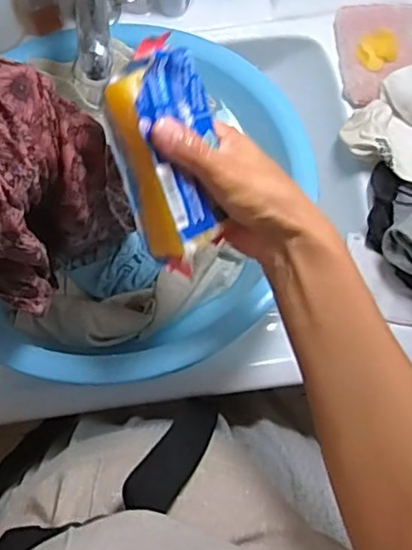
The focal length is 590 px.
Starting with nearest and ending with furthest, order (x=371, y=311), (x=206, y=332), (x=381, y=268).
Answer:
(x=371, y=311), (x=206, y=332), (x=381, y=268)

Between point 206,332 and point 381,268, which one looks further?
point 381,268

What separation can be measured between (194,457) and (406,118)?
0.387 m

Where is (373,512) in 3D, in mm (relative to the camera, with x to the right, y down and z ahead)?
(89, 126, 359)

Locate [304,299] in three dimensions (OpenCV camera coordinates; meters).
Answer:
(0.059, 0.014, 0.381)

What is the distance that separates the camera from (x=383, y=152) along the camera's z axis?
0.587 m

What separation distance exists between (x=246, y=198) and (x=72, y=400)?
31.2cm

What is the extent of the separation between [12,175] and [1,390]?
1.096ft

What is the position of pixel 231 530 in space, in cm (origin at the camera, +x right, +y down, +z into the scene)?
(1.5, 16.6, 42.4)

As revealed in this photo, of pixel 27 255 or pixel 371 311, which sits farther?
pixel 371 311

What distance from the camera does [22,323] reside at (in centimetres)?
54.5

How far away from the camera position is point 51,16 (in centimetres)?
58.4

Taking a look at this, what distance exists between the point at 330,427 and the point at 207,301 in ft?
0.787

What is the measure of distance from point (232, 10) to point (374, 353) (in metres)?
0.437

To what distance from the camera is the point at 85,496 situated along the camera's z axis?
1.447ft

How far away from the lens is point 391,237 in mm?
581

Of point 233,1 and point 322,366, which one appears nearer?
point 322,366

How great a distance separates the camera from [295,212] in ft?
1.225

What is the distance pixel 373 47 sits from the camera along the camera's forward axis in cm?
62.7

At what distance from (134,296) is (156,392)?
0.305 feet

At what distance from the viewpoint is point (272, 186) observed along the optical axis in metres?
0.370

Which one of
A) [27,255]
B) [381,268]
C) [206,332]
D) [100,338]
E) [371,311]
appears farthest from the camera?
[381,268]

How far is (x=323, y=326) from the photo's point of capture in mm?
376
